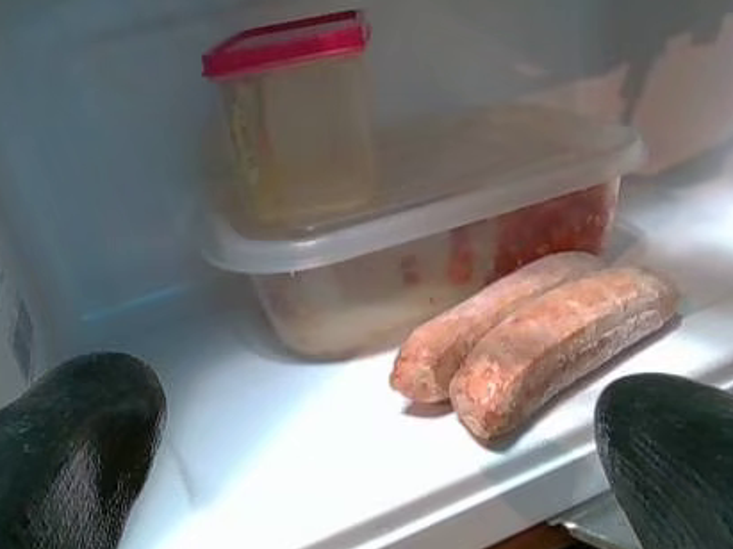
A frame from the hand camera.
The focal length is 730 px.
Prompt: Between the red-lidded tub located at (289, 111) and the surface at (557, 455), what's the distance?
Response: 15.5 cm

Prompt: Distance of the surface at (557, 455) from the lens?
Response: 23.6 cm

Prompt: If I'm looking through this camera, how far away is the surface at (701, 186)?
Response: 38.5 cm

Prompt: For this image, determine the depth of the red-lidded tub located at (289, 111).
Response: 27.4 cm

